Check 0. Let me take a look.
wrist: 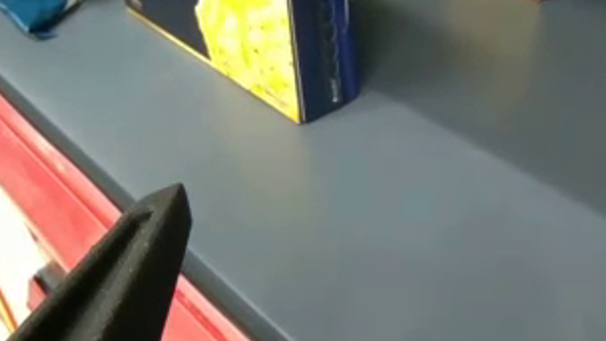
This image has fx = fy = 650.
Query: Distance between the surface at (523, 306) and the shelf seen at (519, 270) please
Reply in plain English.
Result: Estimated: 0.018 m.
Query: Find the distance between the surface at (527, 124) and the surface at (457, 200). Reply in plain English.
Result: About 0.065 m apart.
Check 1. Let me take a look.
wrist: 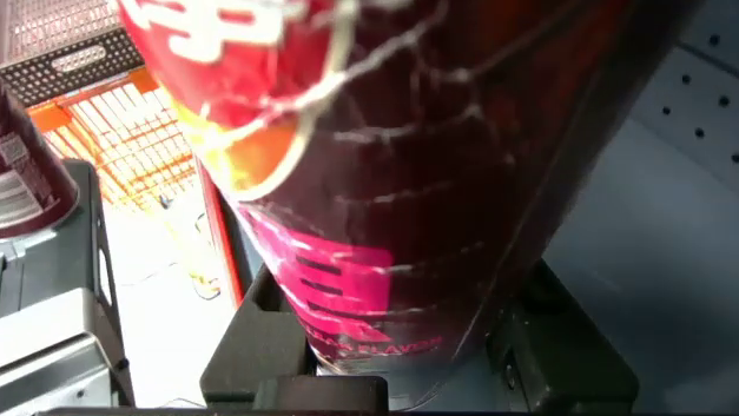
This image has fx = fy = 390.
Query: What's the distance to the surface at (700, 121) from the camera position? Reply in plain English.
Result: Maybe 0.240 m.
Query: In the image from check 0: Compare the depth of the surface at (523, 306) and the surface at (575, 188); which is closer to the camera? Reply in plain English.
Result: The surface at (523, 306) is closer to the camera.
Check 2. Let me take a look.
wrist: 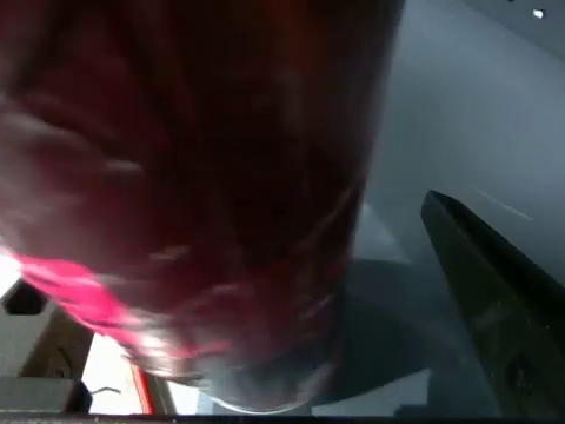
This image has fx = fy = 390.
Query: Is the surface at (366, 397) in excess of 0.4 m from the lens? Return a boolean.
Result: false
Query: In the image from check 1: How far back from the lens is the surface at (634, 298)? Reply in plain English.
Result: About 0.213 m from the camera.
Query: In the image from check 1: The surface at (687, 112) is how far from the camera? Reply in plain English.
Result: Estimated at 0.245 m.
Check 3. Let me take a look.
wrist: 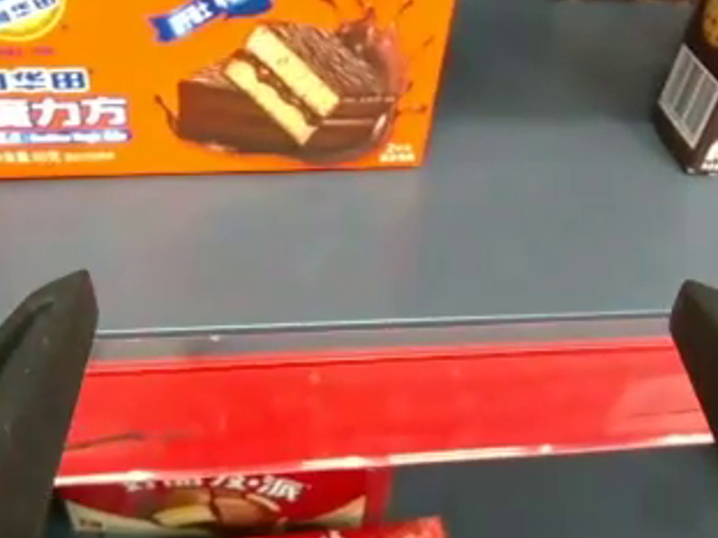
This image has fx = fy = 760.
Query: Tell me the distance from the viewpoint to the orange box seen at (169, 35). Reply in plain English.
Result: 0.250 m or so.
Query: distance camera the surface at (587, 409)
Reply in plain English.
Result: The depth is 0.252 m.
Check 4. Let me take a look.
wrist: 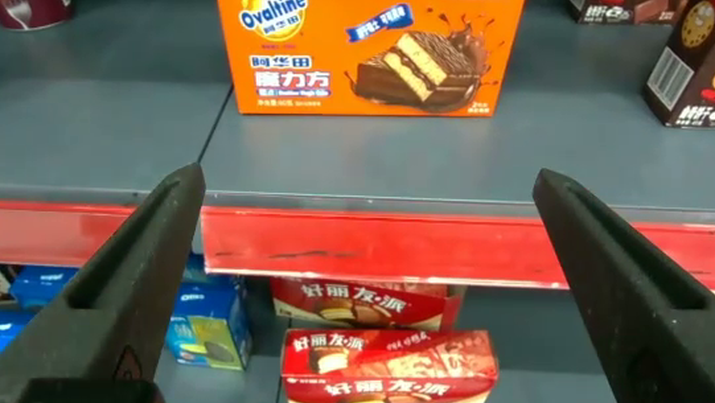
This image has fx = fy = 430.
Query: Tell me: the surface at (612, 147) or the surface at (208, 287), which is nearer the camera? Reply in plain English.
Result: The surface at (612, 147) is nearer.
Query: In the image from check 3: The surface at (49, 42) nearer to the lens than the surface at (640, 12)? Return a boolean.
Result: true
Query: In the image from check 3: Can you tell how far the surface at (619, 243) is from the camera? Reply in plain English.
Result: About 0.280 m from the camera.
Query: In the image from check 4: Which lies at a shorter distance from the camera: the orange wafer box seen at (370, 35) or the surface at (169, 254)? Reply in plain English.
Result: Going with the surface at (169, 254).
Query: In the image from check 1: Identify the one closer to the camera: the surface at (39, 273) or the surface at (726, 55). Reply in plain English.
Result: The surface at (726, 55), I think.
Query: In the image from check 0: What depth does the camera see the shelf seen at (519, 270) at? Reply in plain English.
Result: Close to 0.246 m.
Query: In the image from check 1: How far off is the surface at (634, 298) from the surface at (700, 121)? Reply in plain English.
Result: ~0.123 m
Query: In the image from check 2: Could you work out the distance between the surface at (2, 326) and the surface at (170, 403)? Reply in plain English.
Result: Estimated: 0.109 m.
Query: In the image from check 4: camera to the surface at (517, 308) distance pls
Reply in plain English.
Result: The surface at (517, 308) sits about 0.636 m away.
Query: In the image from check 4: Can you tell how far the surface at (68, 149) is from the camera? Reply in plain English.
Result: Depth: 0.273 m.
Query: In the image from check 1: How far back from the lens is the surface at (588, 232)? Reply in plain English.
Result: That's 0.241 m.
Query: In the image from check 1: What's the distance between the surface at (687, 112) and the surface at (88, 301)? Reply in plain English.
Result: The distance is about 0.503 m.
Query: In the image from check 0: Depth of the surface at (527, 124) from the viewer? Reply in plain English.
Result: I'd estimate 0.313 m.
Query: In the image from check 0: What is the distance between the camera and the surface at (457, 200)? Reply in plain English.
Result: The camera is 0.280 m from the surface at (457, 200).
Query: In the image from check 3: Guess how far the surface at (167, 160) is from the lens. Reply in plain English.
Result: Estimated at 0.280 m.
